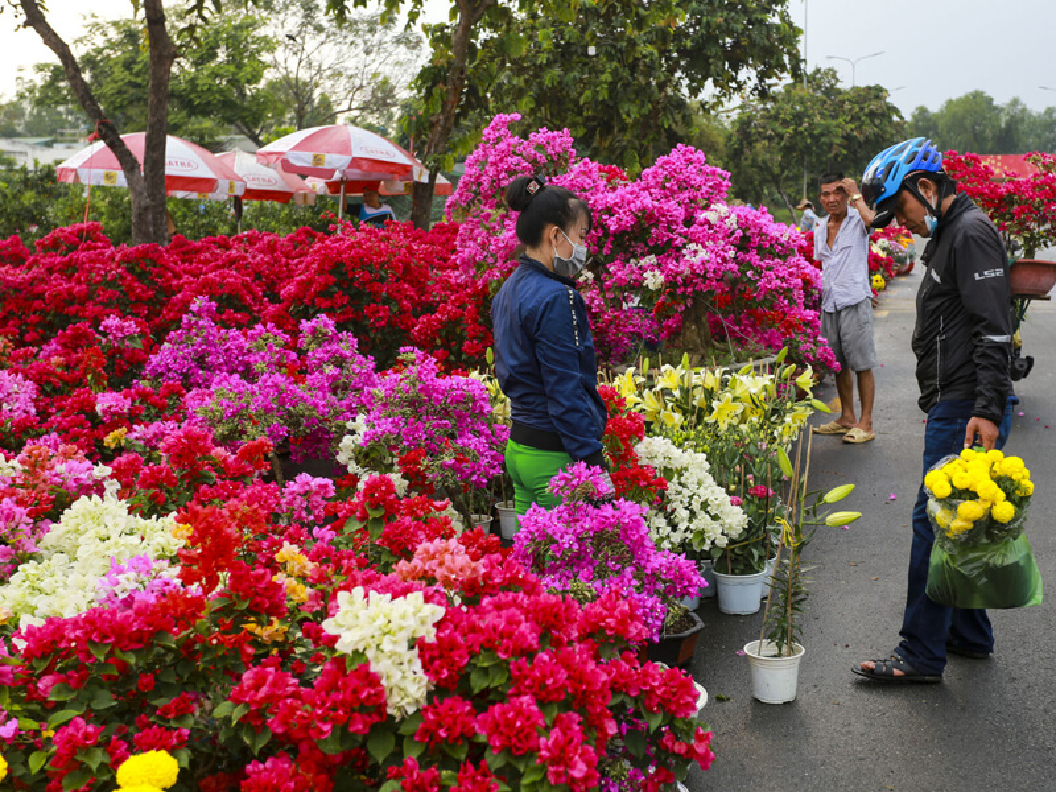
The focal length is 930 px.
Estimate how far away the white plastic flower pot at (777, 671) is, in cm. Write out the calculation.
Endpoints: (767, 639), (767, 703)
True size ≈ 27.4 cm
Size in pixels = 703 - 639 = 64 px
Distance = focal length × true size / size in pixels = 930 × 27.4 / 64 = 398.2 cm
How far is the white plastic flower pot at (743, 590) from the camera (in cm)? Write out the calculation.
Endpoints: (714, 573), (767, 573)
True size ≈ 27.8 cm
Size in pixels = 767 - 714 = 53 px
Distance = focal length × true size / size in pixels = 930 × 27.8 / 53 = 487.8 cm
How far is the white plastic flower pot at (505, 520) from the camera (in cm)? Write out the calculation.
Endpoints: (503, 501), (509, 540)
True size ≈ 23.6 cm
Size in pixels = √((509 - 503)² + (540 - 501)²) = 39 px
Distance = focal length × true size / size in pixels = 930 × 23.6 / 39 = 562.8 cm
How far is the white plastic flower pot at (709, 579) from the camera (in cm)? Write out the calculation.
Endpoints: (708, 559), (708, 597)
True size ≈ 21.2 cm
Size in pixels = 597 - 559 = 38 px
Distance = focal length × true size / size in pixels = 930 × 21.2 / 38 = 518.8 cm
